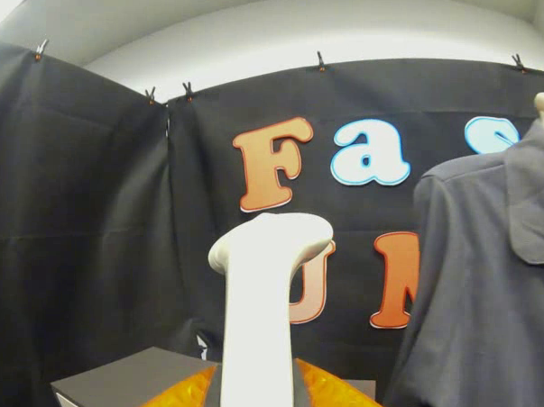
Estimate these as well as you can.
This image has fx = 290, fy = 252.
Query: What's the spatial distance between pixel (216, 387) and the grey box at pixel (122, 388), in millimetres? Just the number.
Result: 478
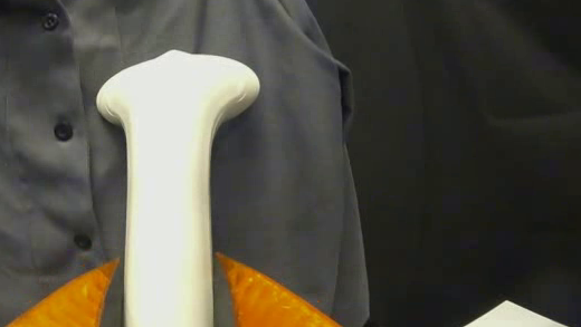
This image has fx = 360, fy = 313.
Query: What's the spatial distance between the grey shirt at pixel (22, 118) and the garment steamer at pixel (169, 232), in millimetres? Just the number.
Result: 185
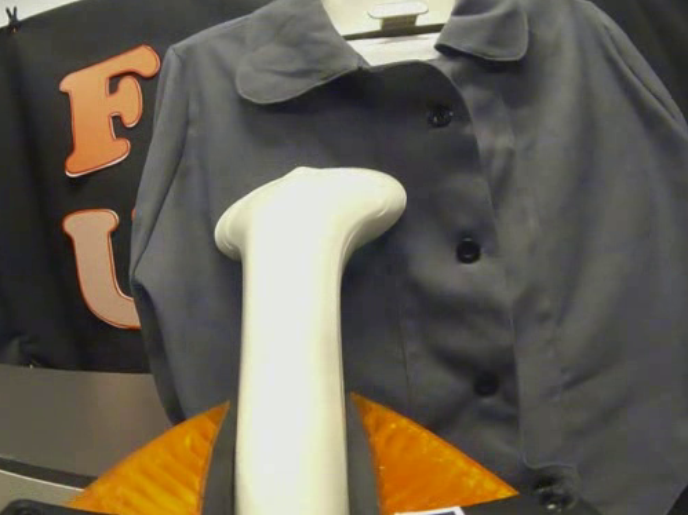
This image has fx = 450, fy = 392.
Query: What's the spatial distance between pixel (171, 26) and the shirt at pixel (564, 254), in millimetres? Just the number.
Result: 1035
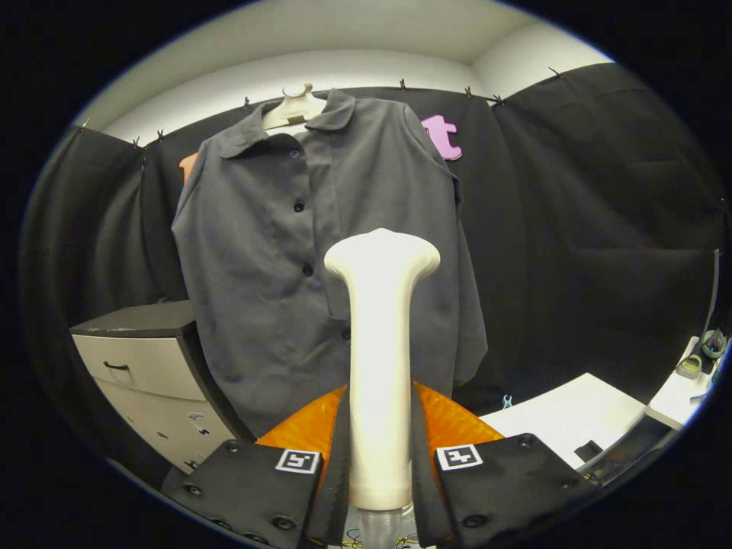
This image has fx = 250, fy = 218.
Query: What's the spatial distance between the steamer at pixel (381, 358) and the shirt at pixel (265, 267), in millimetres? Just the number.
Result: 264
